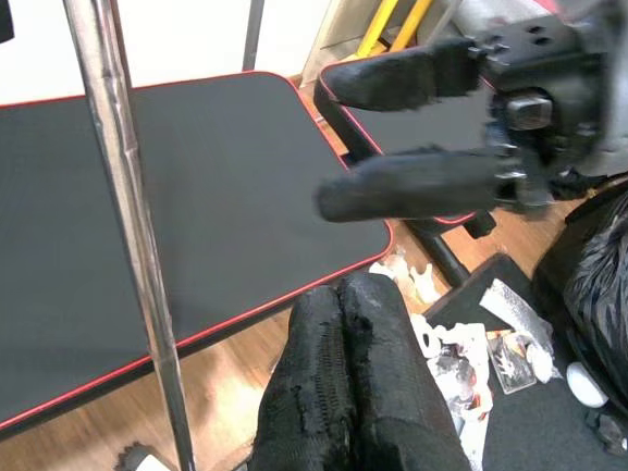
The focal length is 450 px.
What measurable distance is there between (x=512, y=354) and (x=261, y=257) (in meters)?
0.72

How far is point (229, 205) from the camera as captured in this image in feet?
1.31

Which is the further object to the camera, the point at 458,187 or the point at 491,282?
the point at 491,282

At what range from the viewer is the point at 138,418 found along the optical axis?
0.64 m

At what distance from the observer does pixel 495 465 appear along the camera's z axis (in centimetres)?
77.9

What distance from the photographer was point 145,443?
0.62 metres

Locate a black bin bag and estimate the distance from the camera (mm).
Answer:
(604, 282), 860 mm

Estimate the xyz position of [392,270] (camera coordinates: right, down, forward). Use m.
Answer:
(0.160, 0.071, 0.887)

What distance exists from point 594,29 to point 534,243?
3.531 ft

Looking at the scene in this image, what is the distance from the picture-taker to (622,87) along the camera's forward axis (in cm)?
13.6

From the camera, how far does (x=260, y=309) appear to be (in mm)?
356

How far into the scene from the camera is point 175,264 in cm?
35.4

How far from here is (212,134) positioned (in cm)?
44.1

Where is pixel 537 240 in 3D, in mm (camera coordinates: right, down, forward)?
(572, 14, 1109)

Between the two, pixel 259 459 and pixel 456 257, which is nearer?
pixel 259 459

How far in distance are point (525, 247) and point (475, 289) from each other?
23.5 cm

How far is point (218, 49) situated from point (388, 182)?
802 millimetres

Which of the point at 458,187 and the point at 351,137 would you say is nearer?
the point at 458,187
